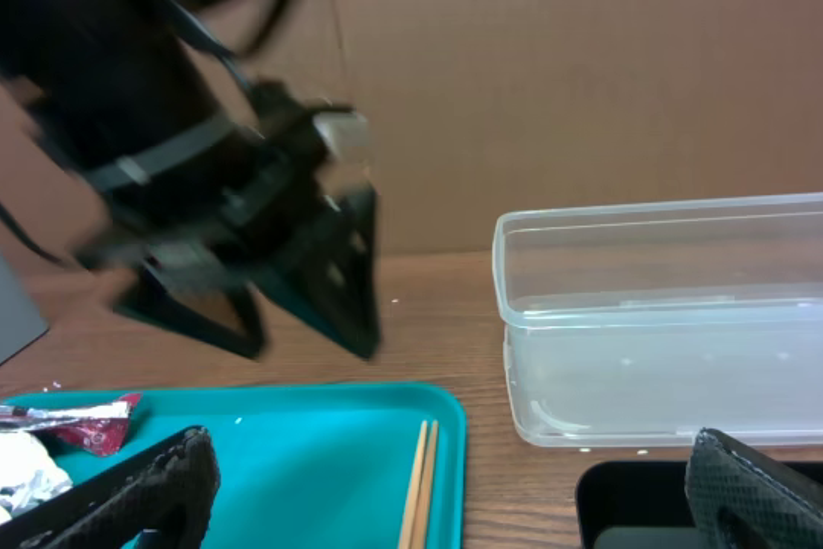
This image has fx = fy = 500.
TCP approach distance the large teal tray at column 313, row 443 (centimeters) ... 20.2
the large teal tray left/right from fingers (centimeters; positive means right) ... -10.0
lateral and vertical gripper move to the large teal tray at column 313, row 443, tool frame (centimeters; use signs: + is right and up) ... [-10.0, -19.0]
